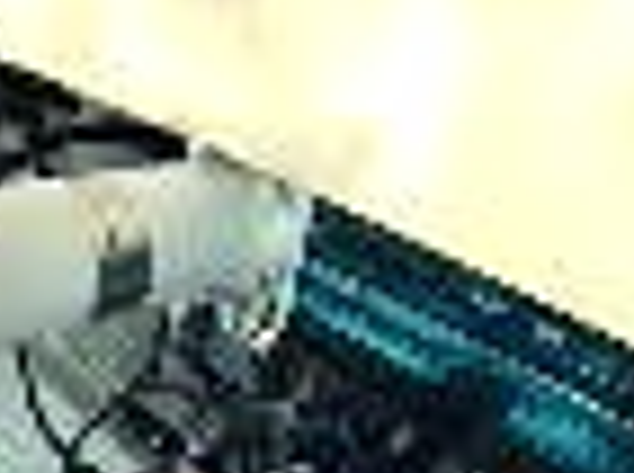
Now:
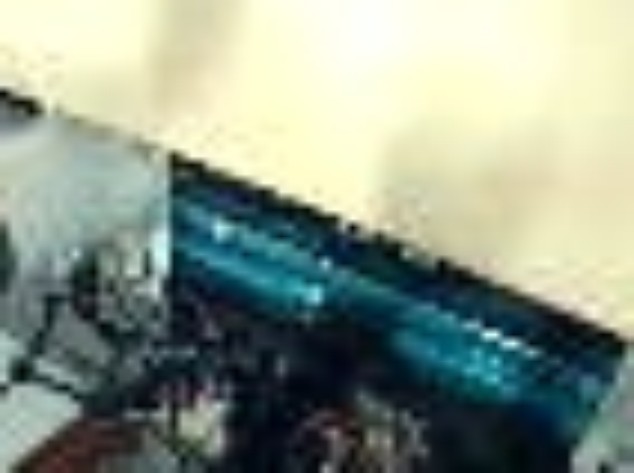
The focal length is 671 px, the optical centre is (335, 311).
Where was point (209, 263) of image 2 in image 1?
[329, 321]
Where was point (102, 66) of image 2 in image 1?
[265, 111]
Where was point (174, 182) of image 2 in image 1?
[310, 232]
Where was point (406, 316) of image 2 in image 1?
[524, 389]
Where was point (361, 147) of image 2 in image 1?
[519, 208]
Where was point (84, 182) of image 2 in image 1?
[228, 218]
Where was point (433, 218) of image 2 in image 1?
[580, 282]
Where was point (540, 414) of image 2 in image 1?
out of view
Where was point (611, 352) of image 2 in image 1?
out of view
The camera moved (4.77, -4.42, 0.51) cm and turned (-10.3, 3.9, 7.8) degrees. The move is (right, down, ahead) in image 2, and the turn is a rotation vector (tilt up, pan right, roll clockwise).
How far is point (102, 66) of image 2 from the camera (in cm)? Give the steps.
Same point in image 1: (265, 111)
Lens distortion: too large to triangulate
Estimated depth: about 39.0 cm
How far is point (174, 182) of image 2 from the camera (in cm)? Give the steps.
Same point in image 1: (310, 232)
Lens distortion: small
Without the rotation = (310, 232) rotated by (10.3, -3.9, -7.8) degrees = (243, 113)
Parallax in x = 243 - 174 = 69 px
Pixels from centre = 243 - 335 = -92 px
Depth = (focal length * move right - pixels from centre * move ahead) / parallax = (671 * 4.77 - (-92) * 0.51) / 69 = (3200.67 - (-46.92)) / 69 = 3247.59 / 69 = 47.1 cm
